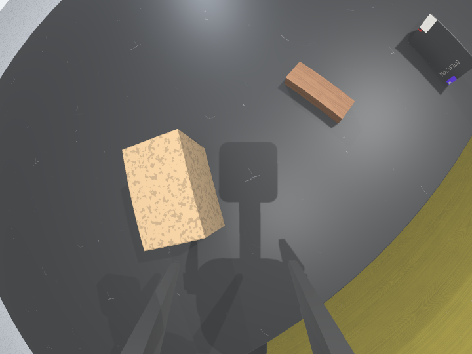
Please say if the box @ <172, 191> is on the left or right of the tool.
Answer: left
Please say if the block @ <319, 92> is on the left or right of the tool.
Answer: right
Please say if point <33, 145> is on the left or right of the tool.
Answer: left
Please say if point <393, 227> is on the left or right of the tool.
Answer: right
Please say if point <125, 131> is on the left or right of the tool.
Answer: left
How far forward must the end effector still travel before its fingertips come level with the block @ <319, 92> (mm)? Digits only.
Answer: 101
